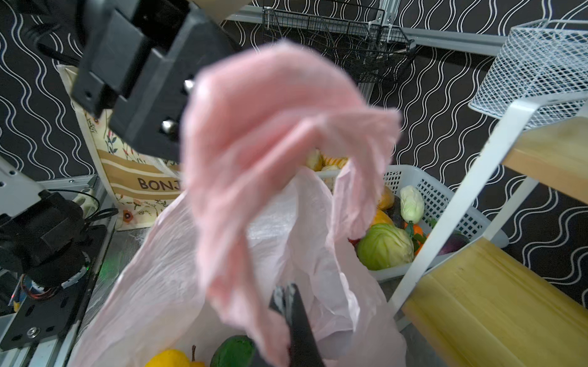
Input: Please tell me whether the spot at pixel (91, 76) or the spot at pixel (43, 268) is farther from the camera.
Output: spot at pixel (43, 268)
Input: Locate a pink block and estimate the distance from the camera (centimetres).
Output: Can't see any pink block.
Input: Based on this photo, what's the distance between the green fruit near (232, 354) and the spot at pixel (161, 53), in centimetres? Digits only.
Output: 28.6
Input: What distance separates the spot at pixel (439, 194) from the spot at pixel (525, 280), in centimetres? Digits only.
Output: 29.0
